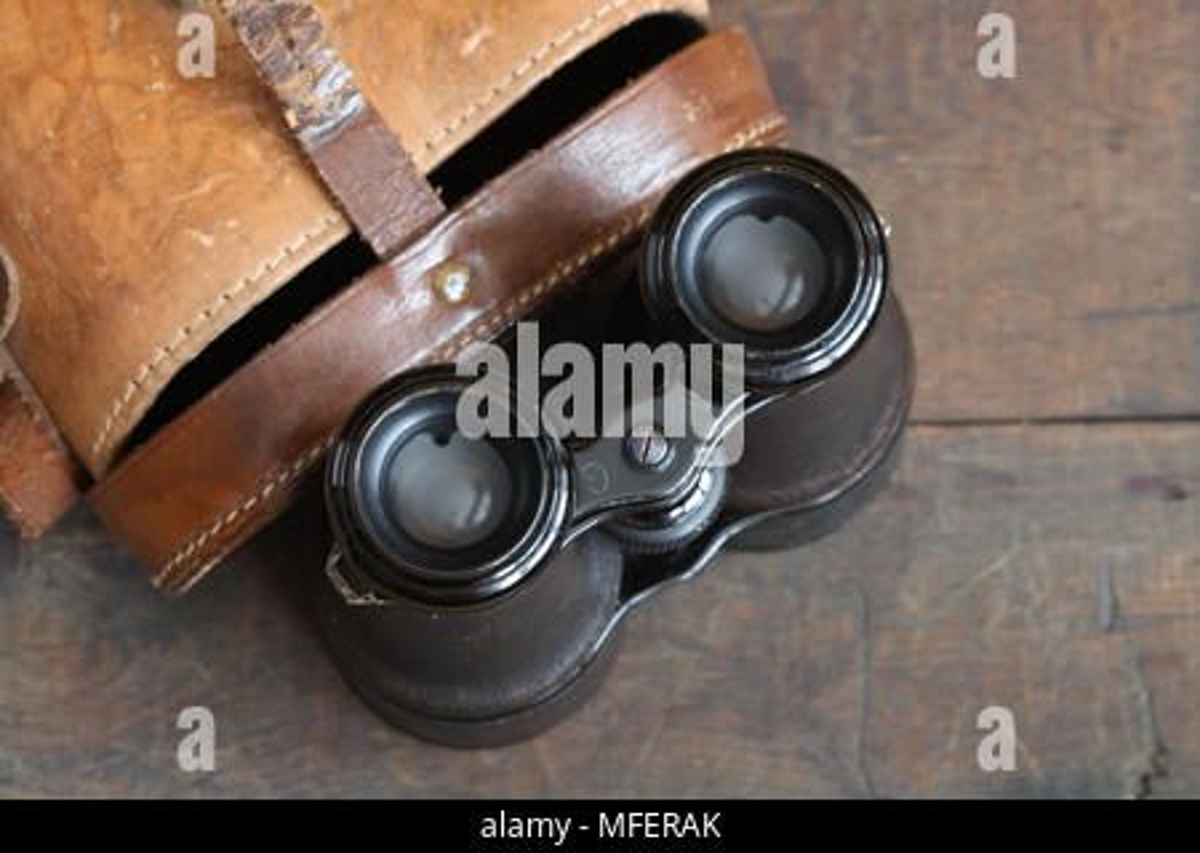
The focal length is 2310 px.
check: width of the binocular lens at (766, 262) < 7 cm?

yep

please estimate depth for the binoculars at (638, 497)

40.0 cm

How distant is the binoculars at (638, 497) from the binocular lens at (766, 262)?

4.7 cm

